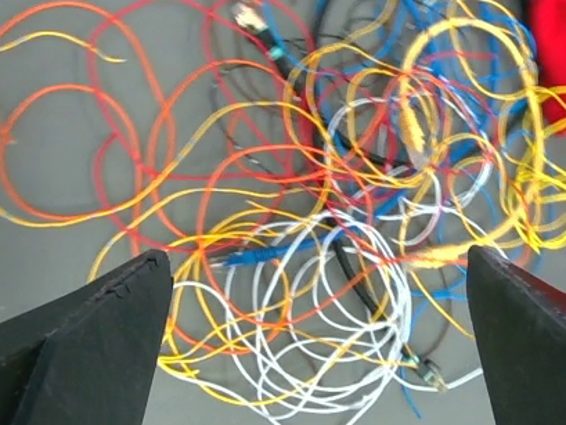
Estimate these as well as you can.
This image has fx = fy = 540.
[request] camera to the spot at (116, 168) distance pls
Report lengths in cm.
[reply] 33.0 cm, roughly.
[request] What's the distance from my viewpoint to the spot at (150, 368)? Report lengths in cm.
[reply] That's 13.5 cm.
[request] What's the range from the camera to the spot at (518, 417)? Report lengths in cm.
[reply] The depth is 10.9 cm.
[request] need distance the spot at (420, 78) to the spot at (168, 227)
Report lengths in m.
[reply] I get 0.221 m.
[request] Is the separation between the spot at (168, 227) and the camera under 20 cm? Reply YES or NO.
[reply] NO
